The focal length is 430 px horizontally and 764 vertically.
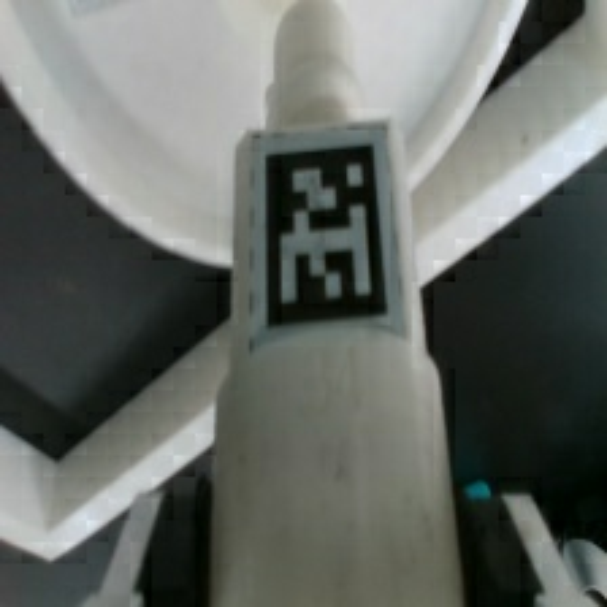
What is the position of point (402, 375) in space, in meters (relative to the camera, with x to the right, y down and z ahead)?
(0.017, 0.008, 0.076)

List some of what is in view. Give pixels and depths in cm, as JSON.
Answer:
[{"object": "leg", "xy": [326, 407], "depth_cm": 7.3}, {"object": "disc", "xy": [150, 136], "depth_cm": 19.1}]

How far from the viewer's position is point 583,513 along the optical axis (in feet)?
1.659

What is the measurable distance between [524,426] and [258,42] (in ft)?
1.089

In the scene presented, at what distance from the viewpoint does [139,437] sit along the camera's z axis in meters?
0.272

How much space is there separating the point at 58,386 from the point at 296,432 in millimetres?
248

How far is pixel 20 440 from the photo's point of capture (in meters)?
0.285

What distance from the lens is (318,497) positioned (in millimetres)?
70

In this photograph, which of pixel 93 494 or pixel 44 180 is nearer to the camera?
pixel 44 180

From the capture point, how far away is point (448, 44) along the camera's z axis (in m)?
0.193

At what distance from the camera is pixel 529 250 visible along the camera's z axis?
0.903ft

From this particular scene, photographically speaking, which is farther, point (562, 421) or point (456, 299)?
point (562, 421)

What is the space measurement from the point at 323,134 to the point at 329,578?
47mm

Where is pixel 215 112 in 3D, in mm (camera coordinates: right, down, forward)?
(-41, -47, 191)

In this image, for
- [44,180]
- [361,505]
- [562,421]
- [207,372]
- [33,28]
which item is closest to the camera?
[361,505]

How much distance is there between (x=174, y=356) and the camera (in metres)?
0.271

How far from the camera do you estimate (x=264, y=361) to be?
0.076 meters

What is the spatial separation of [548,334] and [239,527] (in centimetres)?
31.9
